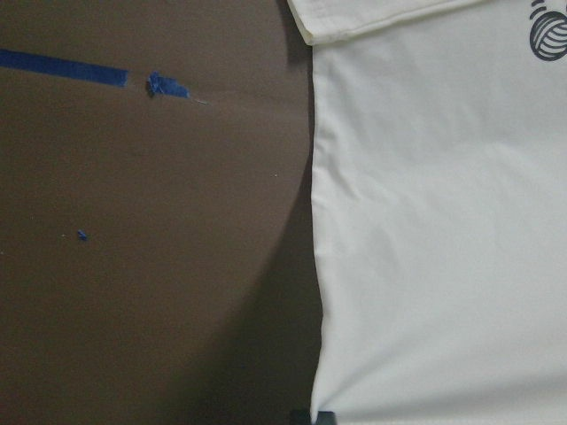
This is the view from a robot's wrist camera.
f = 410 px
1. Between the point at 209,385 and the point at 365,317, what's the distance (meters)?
~0.122 meters
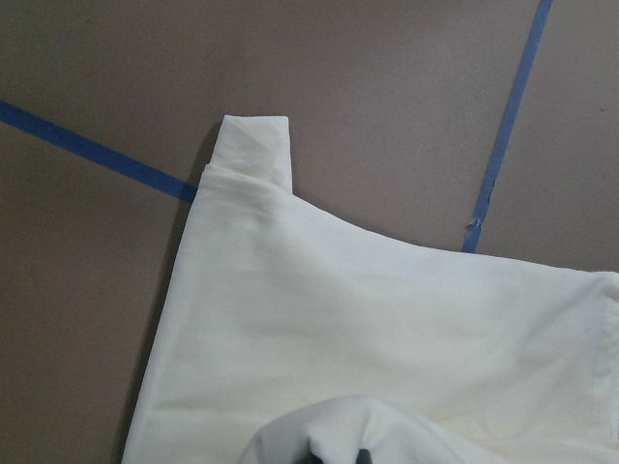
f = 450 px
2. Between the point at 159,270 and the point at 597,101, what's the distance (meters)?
~0.334 meters
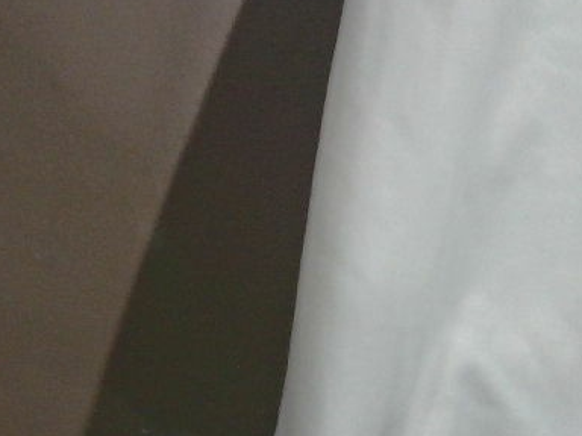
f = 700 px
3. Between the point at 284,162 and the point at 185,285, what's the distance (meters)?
~0.043 meters
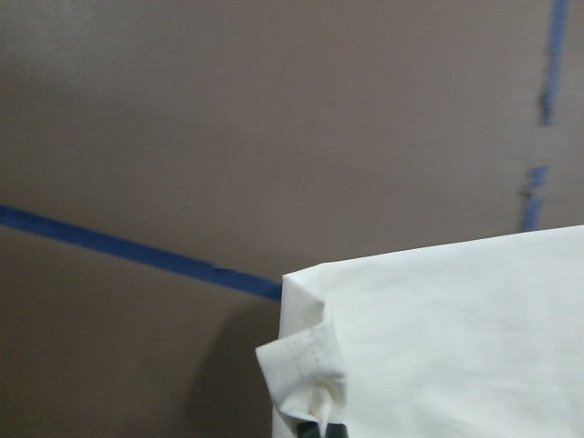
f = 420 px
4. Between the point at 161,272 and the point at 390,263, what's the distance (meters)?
~0.126 meters
